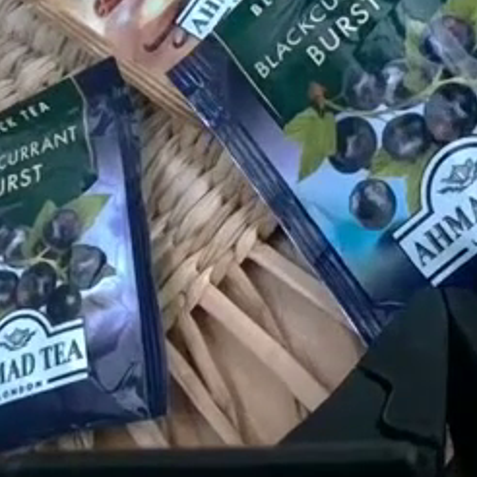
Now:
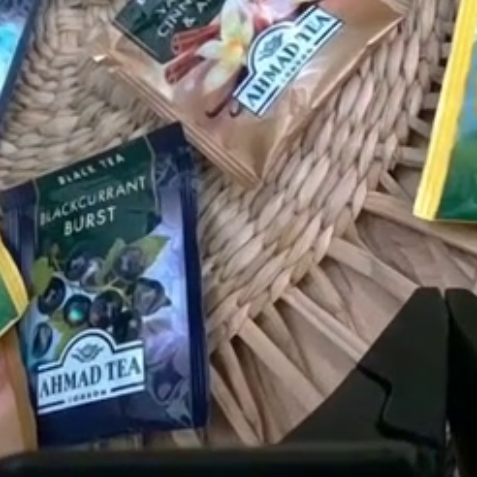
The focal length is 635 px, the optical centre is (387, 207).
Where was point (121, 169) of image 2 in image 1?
[46, 120]
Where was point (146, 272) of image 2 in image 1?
[83, 237]
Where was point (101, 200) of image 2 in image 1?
[25, 158]
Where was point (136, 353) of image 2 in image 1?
[76, 335]
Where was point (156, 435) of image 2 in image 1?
[110, 431]
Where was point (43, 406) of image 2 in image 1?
out of view
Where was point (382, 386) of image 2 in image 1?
on the gripper
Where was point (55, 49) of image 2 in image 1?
out of view
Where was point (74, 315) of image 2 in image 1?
out of view
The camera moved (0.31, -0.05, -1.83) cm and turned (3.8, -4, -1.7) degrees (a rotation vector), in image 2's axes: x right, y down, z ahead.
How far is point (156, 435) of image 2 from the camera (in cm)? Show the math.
In image 1: (110, 431)
Lens distortion: small
With the camera's turn undone = (110, 431) rotated by (-3.8, 4, 1.7) degrees = (148, 465)
Shift in y = 465 - 435 = 30 px
Pixels from centre = 465 - 207 = 258 px
Depth = (focal length · move down - pixels from centre · move ahead) / shift = (635 · (-0.05) - 258 · (-1.83)) / 30 = (-31.75 - (-472.14)) / 30 = 440.39 / 30 = 14.7 cm
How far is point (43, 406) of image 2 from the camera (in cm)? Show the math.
In image 1: out of view, so can't triangulate
Estimated depth ≈ 15.2 cm
